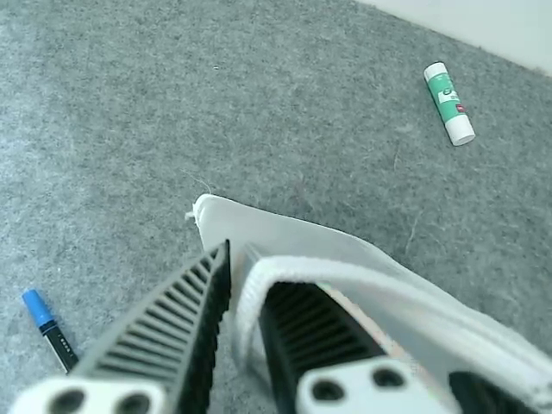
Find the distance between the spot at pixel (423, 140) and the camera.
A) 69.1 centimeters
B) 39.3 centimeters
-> B
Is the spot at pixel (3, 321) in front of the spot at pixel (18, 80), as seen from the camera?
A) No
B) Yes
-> B
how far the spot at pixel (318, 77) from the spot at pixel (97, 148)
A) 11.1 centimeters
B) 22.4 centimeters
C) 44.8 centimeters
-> B
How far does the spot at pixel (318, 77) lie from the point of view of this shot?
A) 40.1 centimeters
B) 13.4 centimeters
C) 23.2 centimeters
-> A
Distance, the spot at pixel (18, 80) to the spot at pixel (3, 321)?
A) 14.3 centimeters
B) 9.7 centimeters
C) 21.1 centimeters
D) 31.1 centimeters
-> C
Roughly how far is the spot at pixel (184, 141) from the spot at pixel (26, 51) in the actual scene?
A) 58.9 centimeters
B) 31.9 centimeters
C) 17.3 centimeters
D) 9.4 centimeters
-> C
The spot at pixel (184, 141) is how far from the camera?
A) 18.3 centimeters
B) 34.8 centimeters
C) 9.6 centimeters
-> B
